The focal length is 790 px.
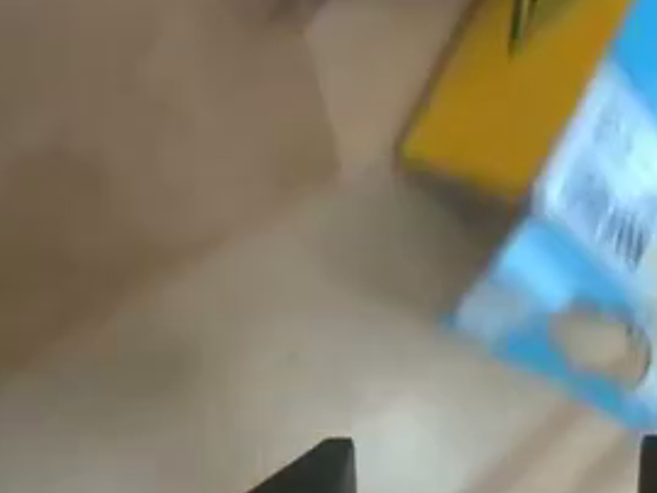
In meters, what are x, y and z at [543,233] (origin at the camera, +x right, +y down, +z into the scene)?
(0.029, -0.002, 0.104)

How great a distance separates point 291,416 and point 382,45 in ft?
0.184

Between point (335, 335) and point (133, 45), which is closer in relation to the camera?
point (133, 45)

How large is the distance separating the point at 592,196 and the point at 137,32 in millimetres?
61

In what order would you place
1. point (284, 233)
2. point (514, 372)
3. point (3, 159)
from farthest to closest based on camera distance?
point (514, 372) > point (284, 233) > point (3, 159)

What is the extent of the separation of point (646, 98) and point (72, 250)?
77 mm

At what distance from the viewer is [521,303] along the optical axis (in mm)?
108

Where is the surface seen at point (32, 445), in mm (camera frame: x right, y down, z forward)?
(-35, 24, 98)

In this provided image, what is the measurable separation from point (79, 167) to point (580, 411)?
4.97 inches

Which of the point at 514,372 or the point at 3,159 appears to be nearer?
the point at 3,159

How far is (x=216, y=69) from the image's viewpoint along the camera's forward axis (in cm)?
9.9

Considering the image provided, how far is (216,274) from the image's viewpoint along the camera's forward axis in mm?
107

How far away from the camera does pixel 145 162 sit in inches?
3.82

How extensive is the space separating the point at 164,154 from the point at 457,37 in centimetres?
4.9

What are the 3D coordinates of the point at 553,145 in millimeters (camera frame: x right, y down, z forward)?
(29, -13, 101)

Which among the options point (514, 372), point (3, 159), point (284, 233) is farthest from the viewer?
point (514, 372)

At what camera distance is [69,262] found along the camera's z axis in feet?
0.311

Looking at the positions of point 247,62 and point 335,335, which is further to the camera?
point 335,335

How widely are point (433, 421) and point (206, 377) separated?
50 millimetres

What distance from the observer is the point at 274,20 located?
0.102 metres

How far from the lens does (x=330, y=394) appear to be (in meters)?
0.126

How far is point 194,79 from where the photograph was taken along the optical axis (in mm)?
98

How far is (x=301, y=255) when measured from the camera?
115 millimetres
